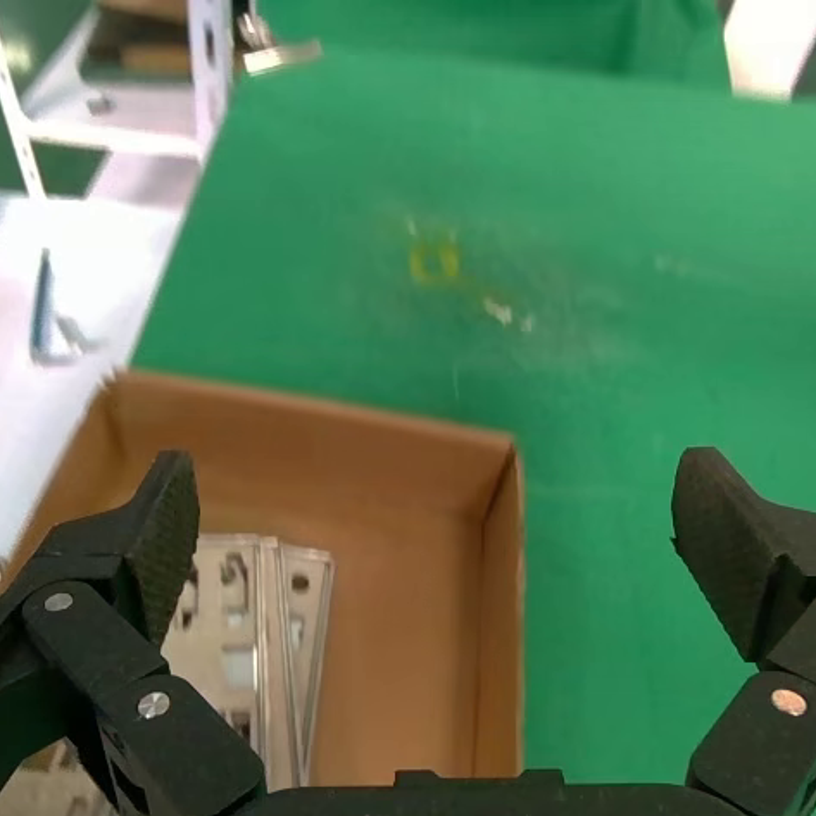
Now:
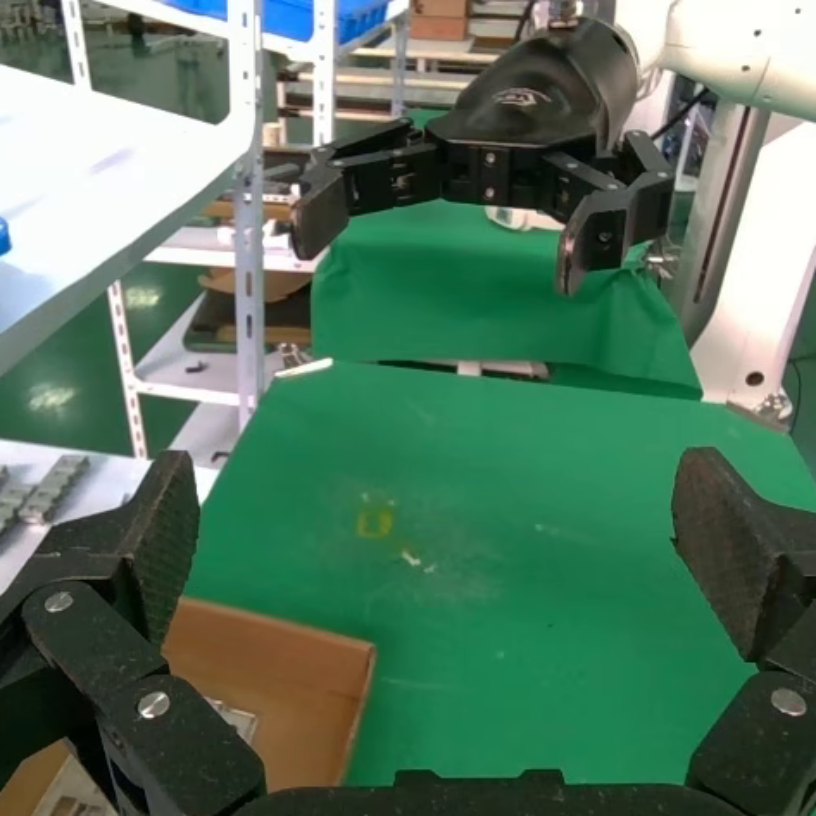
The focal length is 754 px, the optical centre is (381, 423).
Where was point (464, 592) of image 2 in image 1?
[586, 354]
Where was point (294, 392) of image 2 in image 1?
[276, 89]
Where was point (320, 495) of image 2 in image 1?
[348, 227]
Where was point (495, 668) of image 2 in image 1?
[657, 459]
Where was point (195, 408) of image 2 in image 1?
[104, 163]
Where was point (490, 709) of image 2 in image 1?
[667, 519]
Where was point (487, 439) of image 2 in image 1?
[558, 148]
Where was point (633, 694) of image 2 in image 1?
out of view
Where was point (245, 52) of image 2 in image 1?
out of view
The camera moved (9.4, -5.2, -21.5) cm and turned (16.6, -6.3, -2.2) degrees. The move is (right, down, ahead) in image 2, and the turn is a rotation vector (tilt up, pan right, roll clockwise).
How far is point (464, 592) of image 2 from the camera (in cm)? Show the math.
Same point in image 1: (586, 354)
Lens distortion: small
Corrected for the turn = (586, 354) rotated by (-16.6, 6.3, 2.2) degrees = (682, 587)
Parallax in x = 682 - 464 = 218 px
Pixels from centre = 682 - 381 = 301 px
Depth = (focal length × move right - pixels from centre × move ahead) / parallax = (754 × 9.4 - 301 × (-21.5)) / 218 = (7087.6 - (-6471.5)) / 218 = 13559.1 / 218 = 62.2 cm
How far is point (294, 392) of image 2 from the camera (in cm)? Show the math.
Same point in image 1: (276, 89)
Lens distortion: small
Corrected for the turn = (276, 89) rotated by (-16.6, 6.3, 2.2) degrees = (373, 326)
Parallax in x = 373 - 294 = 79 px
Pixels from centre = 373 - 381 = -8 px
Depth = (focal length × move right - pixels from centre × move ahead) / parallax = (754 × 9.4 - (-8) × (-21.5)) / 79 = (7087.6 - 172) / 79 = 6915.6 / 79 = 87.5 cm
